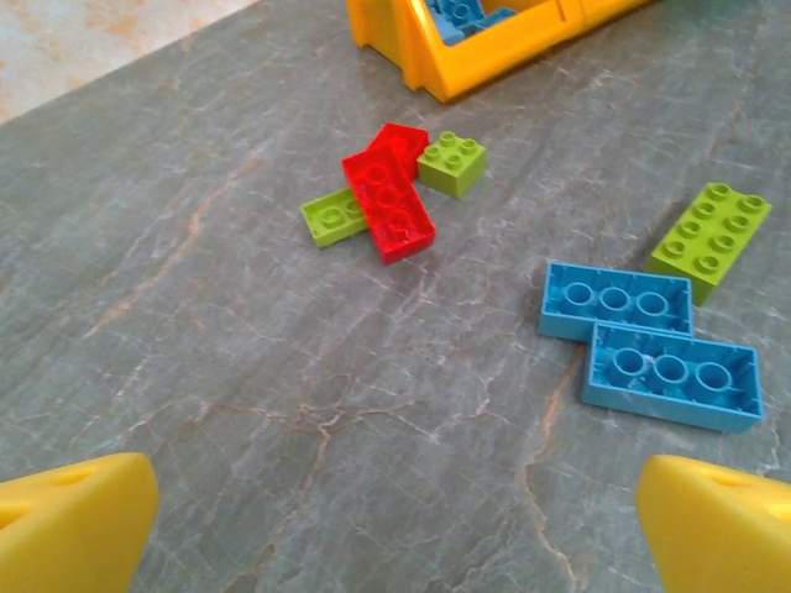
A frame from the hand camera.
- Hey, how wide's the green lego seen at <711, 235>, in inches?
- 1.3 in
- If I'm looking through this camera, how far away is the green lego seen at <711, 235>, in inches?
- 9.5 in
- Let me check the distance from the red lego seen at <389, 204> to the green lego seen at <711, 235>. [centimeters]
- 16.8 cm
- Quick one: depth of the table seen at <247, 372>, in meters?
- 0.260 m
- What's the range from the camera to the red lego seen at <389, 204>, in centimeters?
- 28.3 cm
